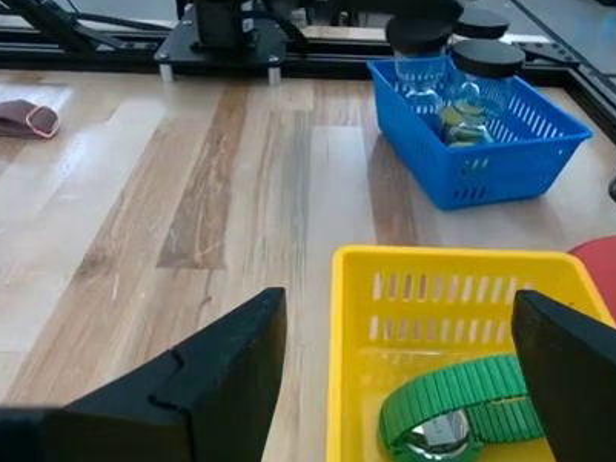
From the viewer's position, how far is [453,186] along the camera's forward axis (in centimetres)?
32.5

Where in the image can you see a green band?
(453, 404)

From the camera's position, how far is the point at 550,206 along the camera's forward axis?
1.137 feet

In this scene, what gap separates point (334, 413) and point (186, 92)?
401mm

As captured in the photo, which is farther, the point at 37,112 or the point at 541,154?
the point at 37,112

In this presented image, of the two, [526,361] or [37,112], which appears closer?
[526,361]

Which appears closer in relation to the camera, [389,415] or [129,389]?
[129,389]

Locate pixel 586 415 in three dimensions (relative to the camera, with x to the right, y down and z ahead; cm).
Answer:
(4.4, 2.9, 7.5)

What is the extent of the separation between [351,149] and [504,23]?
0.150 m

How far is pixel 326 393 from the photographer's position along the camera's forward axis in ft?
0.769

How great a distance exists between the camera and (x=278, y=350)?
0.322ft

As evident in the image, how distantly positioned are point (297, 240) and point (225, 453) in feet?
0.816

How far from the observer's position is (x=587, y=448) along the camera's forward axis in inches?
2.95

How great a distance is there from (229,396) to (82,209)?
0.307 metres

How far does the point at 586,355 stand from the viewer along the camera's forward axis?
74 millimetres

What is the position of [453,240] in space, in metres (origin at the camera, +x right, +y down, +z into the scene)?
(0.096, 0.006, 0.319)

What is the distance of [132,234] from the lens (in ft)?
1.067

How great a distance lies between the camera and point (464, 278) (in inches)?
8.97
